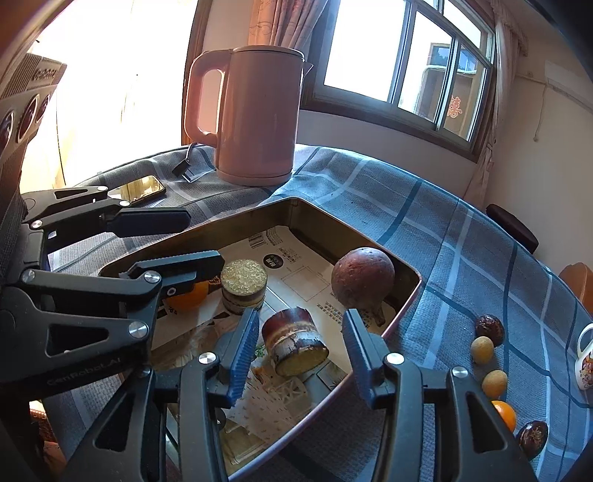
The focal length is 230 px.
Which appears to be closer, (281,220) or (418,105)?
(281,220)

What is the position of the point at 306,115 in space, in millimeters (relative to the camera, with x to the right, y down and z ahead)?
(38, -681, 962)

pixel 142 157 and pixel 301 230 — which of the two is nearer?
pixel 301 230

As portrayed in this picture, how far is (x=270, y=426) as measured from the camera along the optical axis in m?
0.104

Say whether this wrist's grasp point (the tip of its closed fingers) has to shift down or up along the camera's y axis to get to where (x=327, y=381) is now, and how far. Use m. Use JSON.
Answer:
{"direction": "down", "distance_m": 0.046}

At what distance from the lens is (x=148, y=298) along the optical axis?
0.252ft

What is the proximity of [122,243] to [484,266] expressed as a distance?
0.467 meters

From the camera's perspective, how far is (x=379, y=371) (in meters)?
0.071

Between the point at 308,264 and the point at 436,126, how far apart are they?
179.8 centimetres

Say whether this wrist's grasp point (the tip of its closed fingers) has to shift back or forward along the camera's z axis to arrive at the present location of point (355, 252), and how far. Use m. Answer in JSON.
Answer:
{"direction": "forward", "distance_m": 0.039}

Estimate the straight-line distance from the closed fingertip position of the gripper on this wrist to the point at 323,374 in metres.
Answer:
0.045

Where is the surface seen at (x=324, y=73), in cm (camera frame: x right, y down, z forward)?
(12.9, -90.4, 86.4)

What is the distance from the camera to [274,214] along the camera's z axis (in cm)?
22.3

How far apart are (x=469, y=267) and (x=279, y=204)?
0.874ft

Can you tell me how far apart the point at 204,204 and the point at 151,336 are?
9.02 inches

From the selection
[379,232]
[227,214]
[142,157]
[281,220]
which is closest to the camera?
[281,220]

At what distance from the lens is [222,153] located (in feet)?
1.089

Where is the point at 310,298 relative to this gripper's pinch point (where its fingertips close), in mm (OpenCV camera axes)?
(8, -1, 57)

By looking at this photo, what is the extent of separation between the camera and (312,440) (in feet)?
0.331

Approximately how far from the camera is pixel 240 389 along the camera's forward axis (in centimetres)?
7.5

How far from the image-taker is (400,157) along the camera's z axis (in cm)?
130.3

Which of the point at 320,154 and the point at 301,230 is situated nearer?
the point at 301,230

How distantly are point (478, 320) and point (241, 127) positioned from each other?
39.4 centimetres

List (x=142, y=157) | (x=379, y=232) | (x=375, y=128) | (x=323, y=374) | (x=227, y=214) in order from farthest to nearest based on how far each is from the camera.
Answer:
1. (x=375, y=128)
2. (x=142, y=157)
3. (x=379, y=232)
4. (x=227, y=214)
5. (x=323, y=374)

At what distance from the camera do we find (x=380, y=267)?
0.157m

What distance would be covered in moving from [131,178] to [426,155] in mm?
1717

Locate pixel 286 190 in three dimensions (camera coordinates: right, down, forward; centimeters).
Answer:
(-1.9, -10.0, 34.1)
